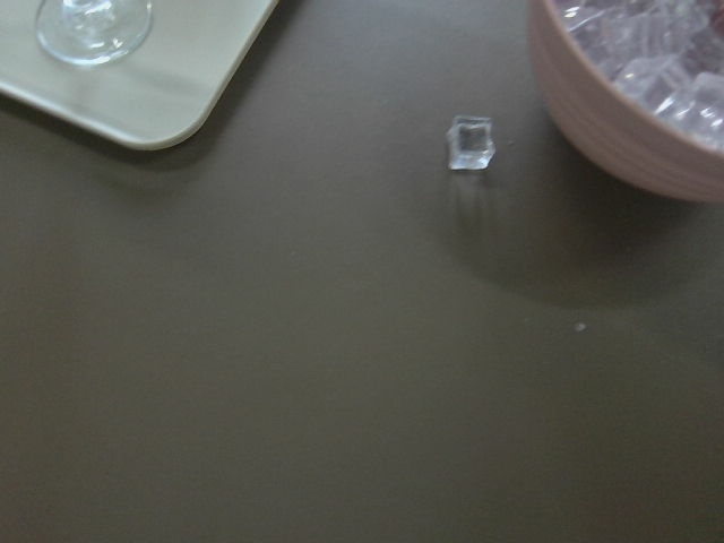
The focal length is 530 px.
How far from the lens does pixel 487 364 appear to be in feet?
0.914

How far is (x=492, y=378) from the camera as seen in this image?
0.276 metres

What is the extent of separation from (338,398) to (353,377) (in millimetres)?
13

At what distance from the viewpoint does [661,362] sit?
285 mm

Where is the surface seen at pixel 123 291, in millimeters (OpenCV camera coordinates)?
(-127, 9, 280)

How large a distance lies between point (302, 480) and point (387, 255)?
0.126 meters

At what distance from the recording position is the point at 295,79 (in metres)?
0.337

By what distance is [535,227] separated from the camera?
12.17 inches

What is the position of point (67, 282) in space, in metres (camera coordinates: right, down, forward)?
(-0.157, 0.004, 0.280)

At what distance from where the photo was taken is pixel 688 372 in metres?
0.284

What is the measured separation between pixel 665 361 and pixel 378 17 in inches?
11.06

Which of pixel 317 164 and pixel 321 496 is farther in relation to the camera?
pixel 317 164

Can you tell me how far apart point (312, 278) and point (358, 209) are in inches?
1.97

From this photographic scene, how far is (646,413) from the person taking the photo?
0.275 metres

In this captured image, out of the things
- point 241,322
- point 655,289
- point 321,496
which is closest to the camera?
point 321,496

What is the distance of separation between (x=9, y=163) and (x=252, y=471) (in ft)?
0.736

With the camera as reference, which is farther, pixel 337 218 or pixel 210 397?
pixel 337 218

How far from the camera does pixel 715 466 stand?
0.267 metres

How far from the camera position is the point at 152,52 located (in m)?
0.333

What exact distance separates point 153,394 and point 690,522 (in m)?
0.272

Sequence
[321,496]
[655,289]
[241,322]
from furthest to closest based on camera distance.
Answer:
[655,289], [241,322], [321,496]

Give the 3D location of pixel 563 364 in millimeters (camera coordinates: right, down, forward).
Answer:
(107, 48, 281)

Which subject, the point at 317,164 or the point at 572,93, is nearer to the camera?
the point at 572,93
